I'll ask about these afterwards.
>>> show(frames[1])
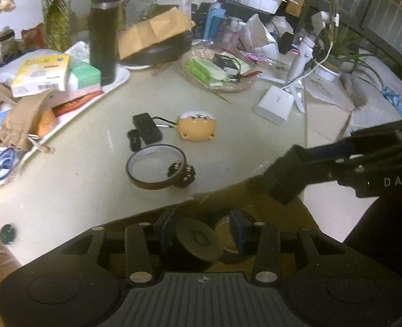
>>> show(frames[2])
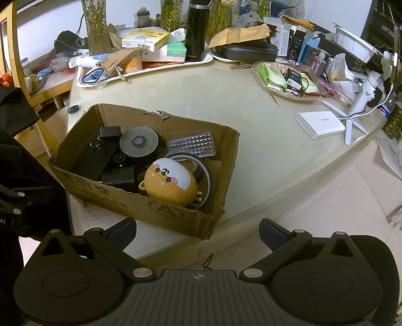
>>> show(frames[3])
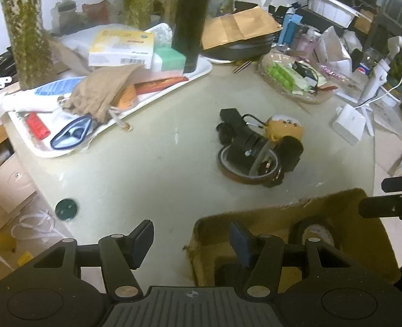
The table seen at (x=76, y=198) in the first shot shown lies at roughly 26.1 cm from the camera.
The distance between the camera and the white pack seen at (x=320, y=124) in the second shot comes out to 38.1 cm.
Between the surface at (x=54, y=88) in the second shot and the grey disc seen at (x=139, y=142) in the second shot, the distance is 71.8 cm.
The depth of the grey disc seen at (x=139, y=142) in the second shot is 26.1 cm.
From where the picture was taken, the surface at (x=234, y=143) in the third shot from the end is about 40.1 cm away.
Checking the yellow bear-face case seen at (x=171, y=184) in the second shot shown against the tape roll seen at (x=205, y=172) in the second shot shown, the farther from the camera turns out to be the tape roll.
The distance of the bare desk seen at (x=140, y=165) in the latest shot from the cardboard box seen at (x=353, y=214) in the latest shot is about 30.8 cm.
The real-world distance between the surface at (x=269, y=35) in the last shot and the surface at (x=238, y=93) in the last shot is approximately 26.0 cm.
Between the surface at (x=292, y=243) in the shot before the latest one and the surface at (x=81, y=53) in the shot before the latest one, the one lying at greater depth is the surface at (x=81, y=53) in the shot before the latest one.
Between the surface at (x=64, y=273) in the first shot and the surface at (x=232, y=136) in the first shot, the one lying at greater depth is the surface at (x=232, y=136) in the first shot.
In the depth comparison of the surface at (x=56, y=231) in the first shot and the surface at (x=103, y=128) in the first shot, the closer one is the surface at (x=56, y=231) in the first shot.
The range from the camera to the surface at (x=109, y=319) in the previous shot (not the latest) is 3.2 cm.
